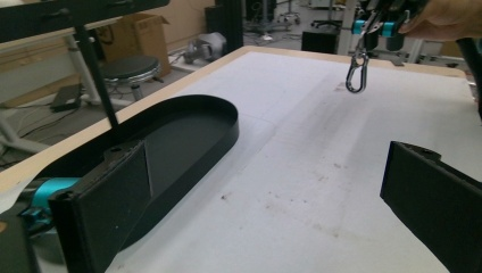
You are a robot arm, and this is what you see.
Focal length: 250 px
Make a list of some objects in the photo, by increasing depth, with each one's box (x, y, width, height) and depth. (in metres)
1. black oval tray: [36, 96, 203, 176], 0.090 m
2. black round stool: [101, 56, 60, 45], 1.191 m
3. cardboard box: [97, 13, 74, 63], 1.914 m
4. black box: [50, 84, 32, 29], 1.975 m
5. black box: [301, 25, 39, 28], 2.124 m

